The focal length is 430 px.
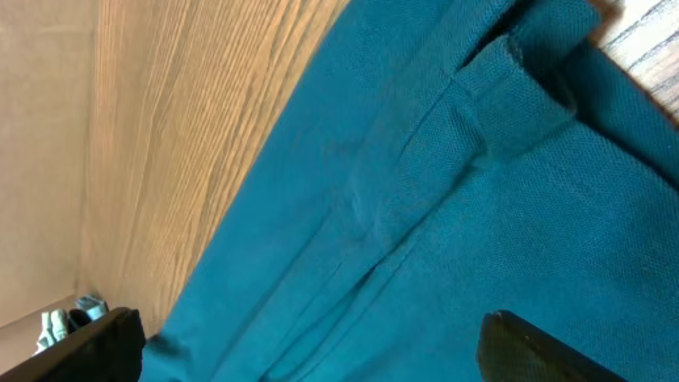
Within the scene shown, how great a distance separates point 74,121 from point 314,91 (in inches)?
19.30

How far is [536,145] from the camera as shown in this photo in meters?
0.157

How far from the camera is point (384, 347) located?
0.831ft

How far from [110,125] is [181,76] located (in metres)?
0.221

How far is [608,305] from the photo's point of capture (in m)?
0.152

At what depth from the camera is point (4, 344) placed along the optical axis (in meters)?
0.923

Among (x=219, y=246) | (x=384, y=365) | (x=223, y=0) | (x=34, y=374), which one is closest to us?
(x=34, y=374)

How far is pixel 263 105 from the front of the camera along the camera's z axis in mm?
289

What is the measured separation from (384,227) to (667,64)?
0.416 feet

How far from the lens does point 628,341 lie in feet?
0.495

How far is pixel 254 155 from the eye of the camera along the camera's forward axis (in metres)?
0.315

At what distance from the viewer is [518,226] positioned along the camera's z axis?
172 mm

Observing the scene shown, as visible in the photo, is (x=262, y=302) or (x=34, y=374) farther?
(x=262, y=302)

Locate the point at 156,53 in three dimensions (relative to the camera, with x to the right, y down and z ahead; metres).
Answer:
(-0.168, -0.127, 0.376)

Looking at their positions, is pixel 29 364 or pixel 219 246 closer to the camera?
pixel 29 364

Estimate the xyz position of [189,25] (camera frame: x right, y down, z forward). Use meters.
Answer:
(-0.119, -0.131, 0.324)

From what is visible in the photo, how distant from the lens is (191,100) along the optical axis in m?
0.357

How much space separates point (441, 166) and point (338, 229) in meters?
0.089

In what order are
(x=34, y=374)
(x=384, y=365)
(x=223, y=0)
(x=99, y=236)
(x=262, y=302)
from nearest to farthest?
(x=34, y=374)
(x=384, y=365)
(x=223, y=0)
(x=262, y=302)
(x=99, y=236)

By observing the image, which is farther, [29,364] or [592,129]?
[592,129]

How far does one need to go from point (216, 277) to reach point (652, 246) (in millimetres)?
336

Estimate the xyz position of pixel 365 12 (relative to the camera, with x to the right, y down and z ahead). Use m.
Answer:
(0.012, -0.082, 0.192)

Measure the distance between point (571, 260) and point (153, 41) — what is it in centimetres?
37.0
